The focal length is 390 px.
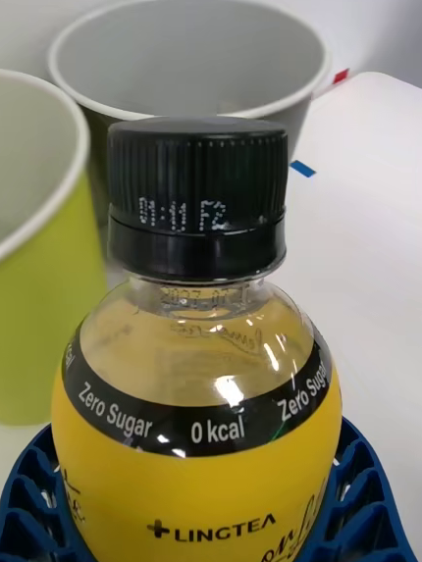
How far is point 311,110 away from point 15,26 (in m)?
0.508

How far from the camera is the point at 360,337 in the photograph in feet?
1.329

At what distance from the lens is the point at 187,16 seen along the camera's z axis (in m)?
0.344

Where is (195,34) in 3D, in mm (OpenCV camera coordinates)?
(-14, -232, 355)

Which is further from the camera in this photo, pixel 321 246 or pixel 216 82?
pixel 321 246

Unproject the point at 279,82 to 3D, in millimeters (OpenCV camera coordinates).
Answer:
(62, -181, 349)

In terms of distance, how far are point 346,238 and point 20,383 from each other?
396 millimetres

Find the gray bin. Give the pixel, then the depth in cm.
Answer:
(191, 57), 36.9 cm

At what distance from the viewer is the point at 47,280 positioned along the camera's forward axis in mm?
212

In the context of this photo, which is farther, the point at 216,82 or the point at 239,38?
the point at 216,82

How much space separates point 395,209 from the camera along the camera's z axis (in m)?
0.519

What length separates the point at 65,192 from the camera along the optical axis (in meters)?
0.192

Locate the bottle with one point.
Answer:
[197,431]

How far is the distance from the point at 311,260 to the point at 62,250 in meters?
0.324

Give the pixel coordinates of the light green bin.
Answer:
(25,332)

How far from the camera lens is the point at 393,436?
0.343 metres

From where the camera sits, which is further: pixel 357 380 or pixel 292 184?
pixel 292 184

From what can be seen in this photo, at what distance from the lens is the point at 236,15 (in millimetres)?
342

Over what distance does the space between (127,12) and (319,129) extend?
38.9 cm

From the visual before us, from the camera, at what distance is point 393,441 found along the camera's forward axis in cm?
34.0
